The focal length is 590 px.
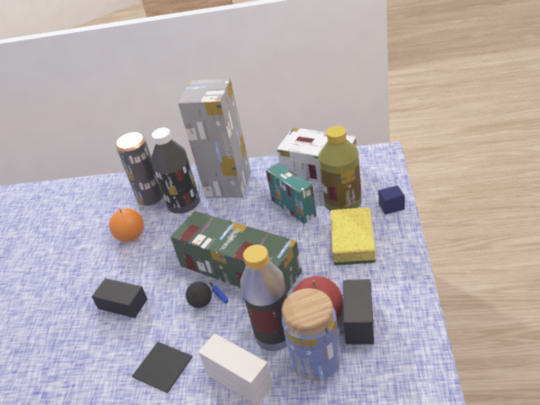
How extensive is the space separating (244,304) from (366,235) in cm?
21.3

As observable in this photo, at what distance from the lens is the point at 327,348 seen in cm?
72.5

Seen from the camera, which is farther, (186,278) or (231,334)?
(186,278)

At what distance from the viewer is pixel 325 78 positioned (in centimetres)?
134.5

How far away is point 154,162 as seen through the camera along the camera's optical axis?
1.00m

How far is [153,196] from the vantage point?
42.49 inches

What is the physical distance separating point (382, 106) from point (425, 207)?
565mm

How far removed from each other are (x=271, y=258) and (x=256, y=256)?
12.8 cm

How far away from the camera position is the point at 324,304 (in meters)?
0.72

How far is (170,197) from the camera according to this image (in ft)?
3.41

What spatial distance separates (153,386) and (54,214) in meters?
0.47

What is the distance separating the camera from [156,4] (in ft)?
7.97

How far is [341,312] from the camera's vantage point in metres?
0.84

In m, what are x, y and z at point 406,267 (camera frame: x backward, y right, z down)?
(-0.890, 0.203, 0.096)

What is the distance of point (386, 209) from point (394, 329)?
23.0cm

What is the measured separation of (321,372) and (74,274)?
1.534 feet

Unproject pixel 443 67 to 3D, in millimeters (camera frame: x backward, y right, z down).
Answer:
(-2464, 713, -557)

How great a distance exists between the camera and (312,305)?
717 millimetres

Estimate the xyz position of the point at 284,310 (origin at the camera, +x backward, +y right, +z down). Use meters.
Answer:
(-0.718, 0.018, 0.131)
